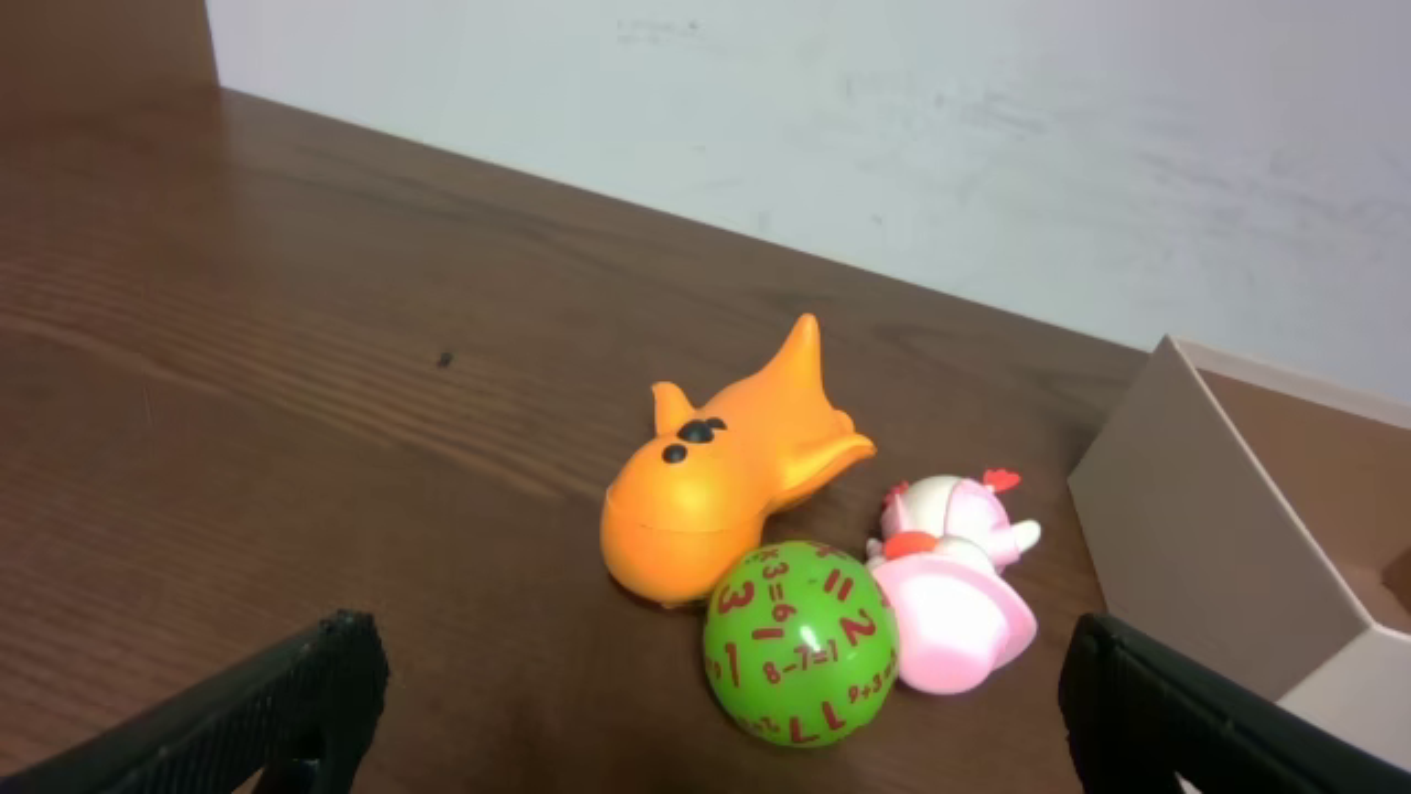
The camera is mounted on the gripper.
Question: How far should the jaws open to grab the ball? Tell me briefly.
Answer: About 6.1cm across.

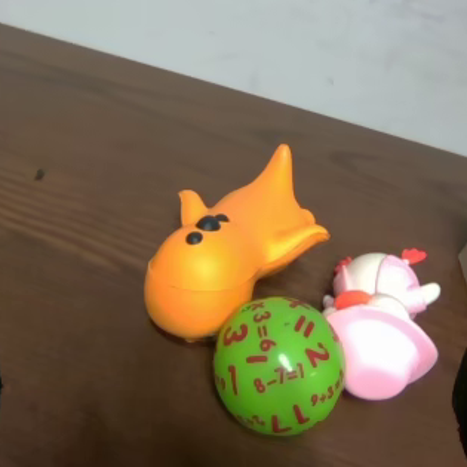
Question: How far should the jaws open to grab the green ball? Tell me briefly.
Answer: About 6.1cm across.

